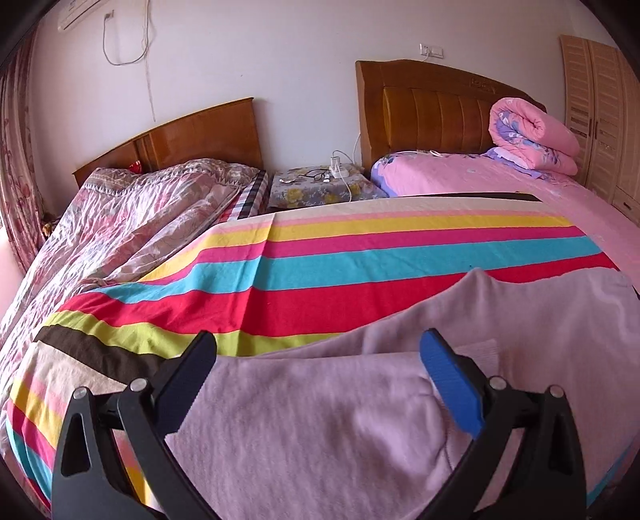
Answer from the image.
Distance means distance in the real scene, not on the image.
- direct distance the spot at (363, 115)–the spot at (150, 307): 142.0 centimetres
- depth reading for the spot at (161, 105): 105.8 centimetres
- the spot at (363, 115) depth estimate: 124.5 centimetres
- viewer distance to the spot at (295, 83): 114.4 centimetres
